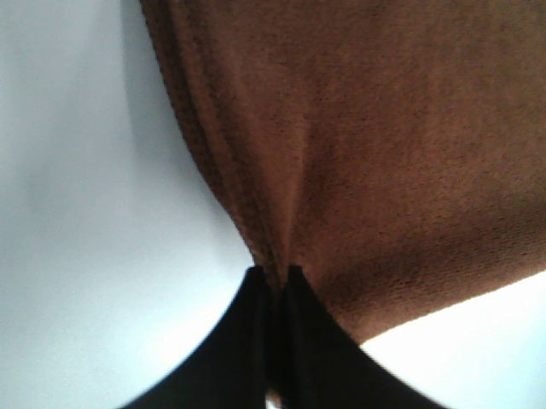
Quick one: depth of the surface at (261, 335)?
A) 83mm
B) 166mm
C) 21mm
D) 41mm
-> A
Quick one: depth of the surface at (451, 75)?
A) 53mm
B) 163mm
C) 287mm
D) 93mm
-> B
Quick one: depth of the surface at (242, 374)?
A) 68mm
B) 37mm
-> A
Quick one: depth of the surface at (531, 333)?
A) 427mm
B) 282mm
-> B
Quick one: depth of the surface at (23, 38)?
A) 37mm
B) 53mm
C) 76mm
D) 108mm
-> D
